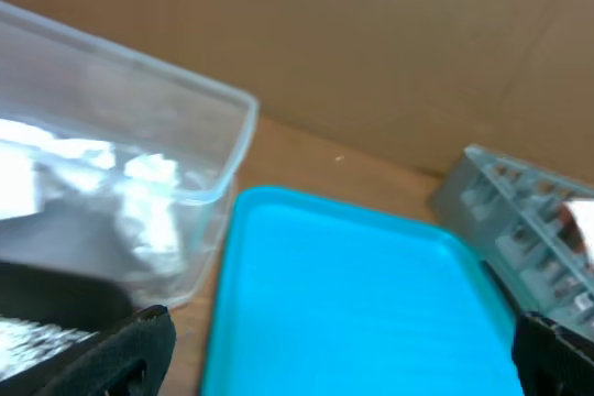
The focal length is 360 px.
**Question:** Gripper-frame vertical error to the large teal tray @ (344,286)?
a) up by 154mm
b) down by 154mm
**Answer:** b

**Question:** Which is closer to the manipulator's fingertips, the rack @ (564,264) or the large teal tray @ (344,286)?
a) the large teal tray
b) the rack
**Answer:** a

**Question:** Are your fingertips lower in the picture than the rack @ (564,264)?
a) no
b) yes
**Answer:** b

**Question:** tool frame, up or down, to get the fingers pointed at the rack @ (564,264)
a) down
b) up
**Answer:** a

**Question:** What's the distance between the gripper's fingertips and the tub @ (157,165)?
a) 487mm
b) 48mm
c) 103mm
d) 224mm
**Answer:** d

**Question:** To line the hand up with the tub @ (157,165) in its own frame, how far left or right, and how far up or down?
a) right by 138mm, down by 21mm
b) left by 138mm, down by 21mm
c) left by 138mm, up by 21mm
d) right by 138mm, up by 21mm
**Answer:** b

